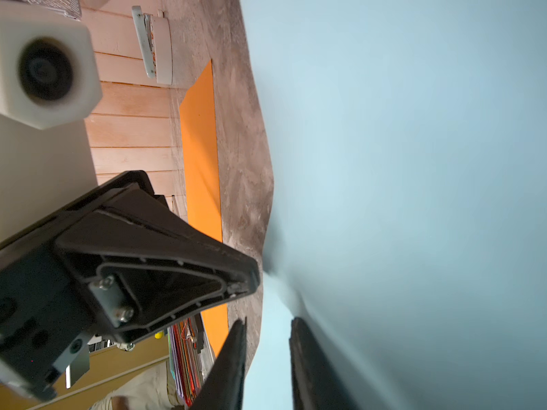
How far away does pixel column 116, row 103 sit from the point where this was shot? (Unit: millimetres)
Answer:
508
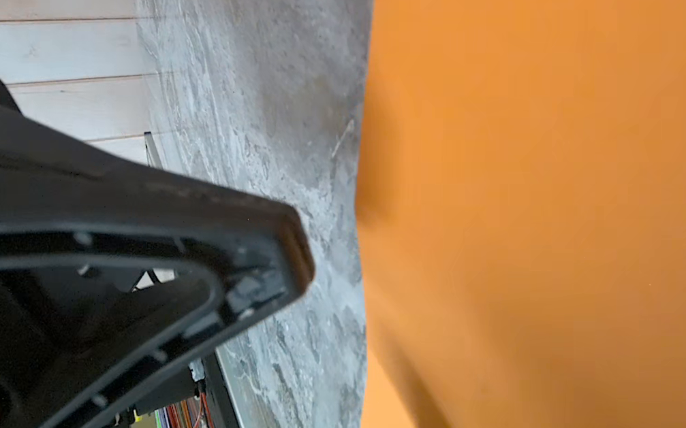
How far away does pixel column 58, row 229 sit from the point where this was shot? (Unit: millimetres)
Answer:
66
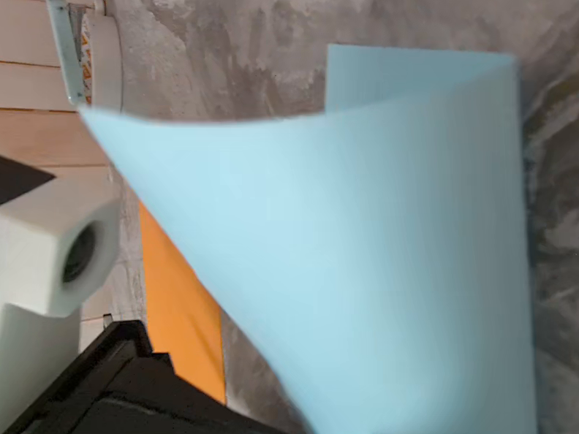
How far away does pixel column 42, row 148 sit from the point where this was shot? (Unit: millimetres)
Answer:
662
